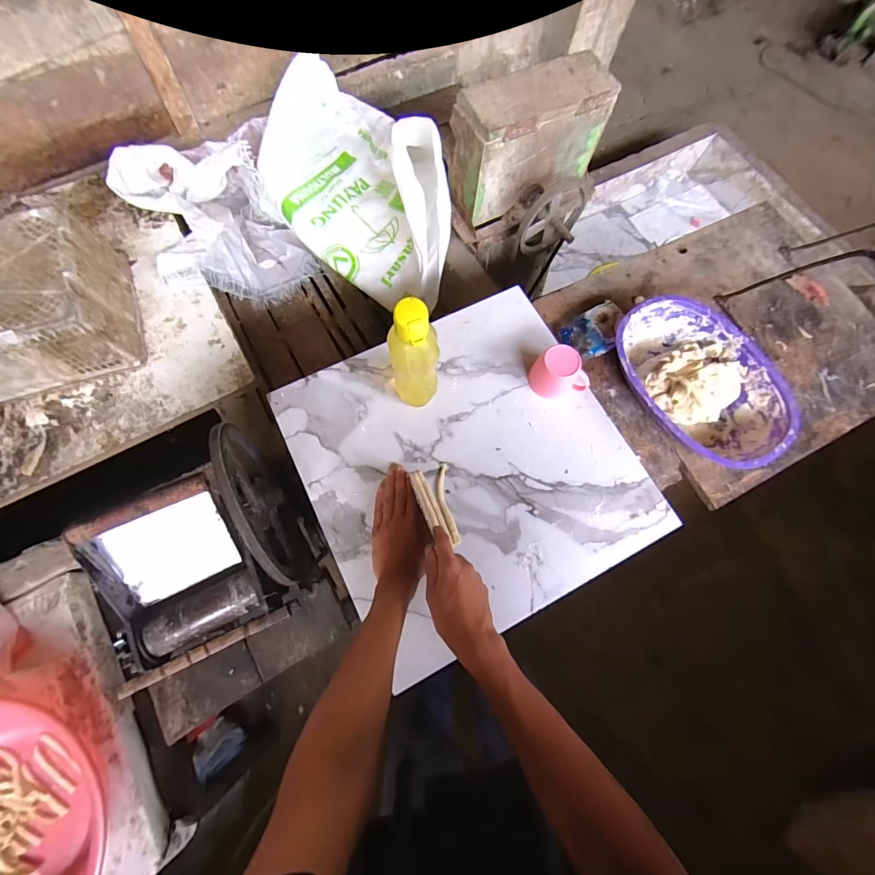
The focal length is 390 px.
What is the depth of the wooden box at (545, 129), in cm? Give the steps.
Edges: (448, 171), (620, 83)
Physical size ≈ 44.9 cm
Size in pixels = √((620 − 448)² + (171 − 83)²) = 193 px
Depth = focal length × physical size ÷ size in pixels = 390 × 44.9 ÷ 193 = 90.7 cm
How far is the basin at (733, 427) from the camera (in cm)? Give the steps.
Edges: (632, 308), (780, 456)
Physical size ≈ 35.1 cm
Size in pixels = √((780 − 632)² + (456 − 308)²) = 209 px
Depth = focal length × physical size ÷ size in pixels = 390 × 35.1 ÷ 209 = 65.5 cm
